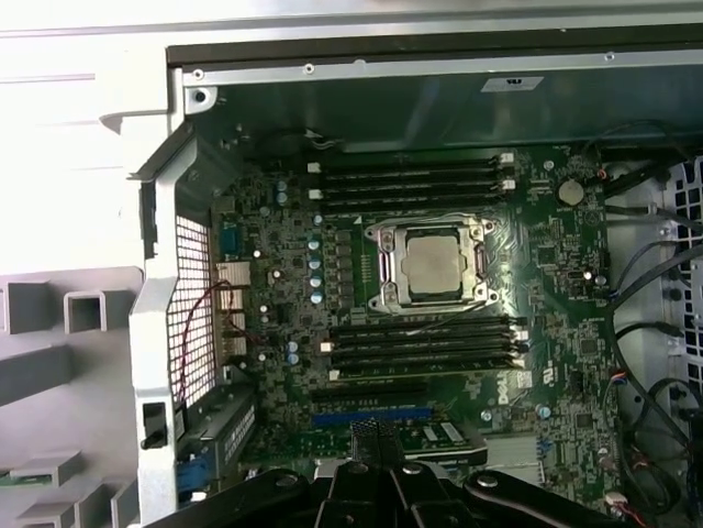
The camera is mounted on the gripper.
Input: Measure the point at x=200, y=311 to the cpu at pixel x=430, y=264, straight line. Measure in millimeters.
Output: ~169 mm.
Input: What's the camera's distance to the point at x=671, y=65? Measure in millimeters.
Output: ~198 mm.
Input: I'd like to know the distance between the point at x=678, y=411 and the point at x=55, y=32. Measure in millimeters.
Output: ~610 mm.
Input: What depth does the camera see the cpu at pixel x=430, y=264 at? Measure in millimeters.
Output: ~334 mm.
Input: Tell me how far it is between the point at x=86, y=87 and the point at x=687, y=187. Measure in millimeters.
Output: ~498 mm.
